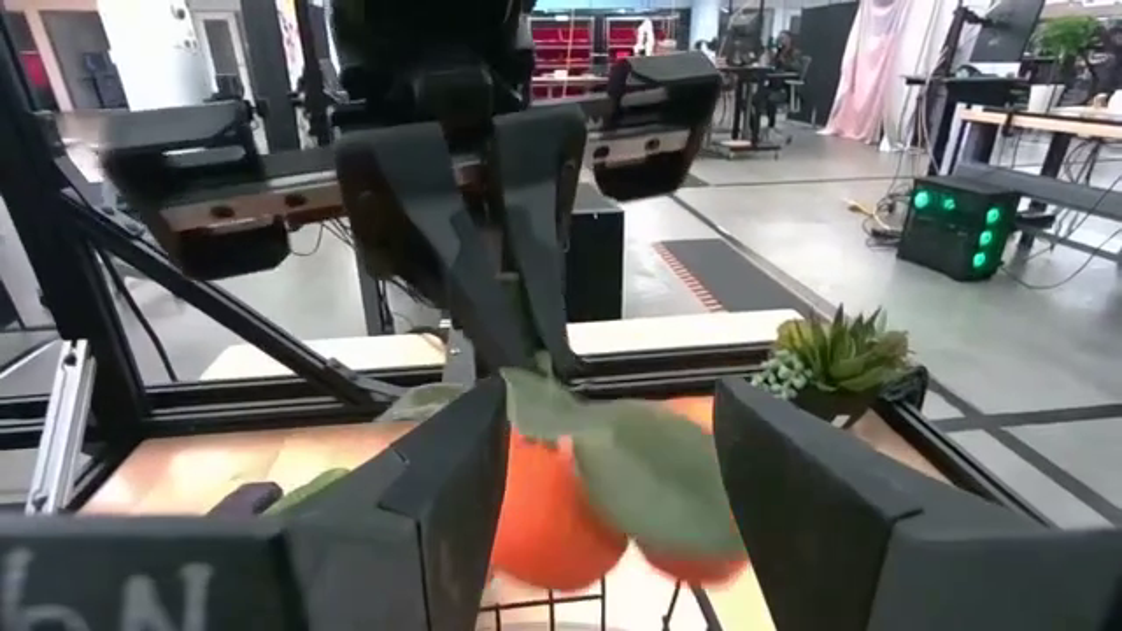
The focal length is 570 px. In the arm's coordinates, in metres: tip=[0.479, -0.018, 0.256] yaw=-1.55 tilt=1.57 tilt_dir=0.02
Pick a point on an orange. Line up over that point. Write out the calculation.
Orange: at (558, 549)
Where the gripper would land: (612, 452)
Error right in the image ≈ -0.011 m
Error up in the image ≈ -0.003 m
Image right, in the arm's axes = (cos(yaw), sin(yaw)) = (cos(-1.55), sin(-1.55)) = (0.021, -1.000)
Image up, in the arm's axes = (-sin(yaw), cos(yaw)) = (1.000, 0.021)
Move = error right × image right + error up × image up = -0.011 × (0.021, -1.000) + (-0.003) × (1.000, 0.021) = (-0.003, 0.011) m
Target = tip + move = (0.479, -0.018) + (-0.003, 0.011) = (0.476, -0.007) m
Distance to move = √((-0.003)² + 0.011²) = 0.011 m
Already lined up (within 0.02 m)? 0.011 < 0.02, so yes
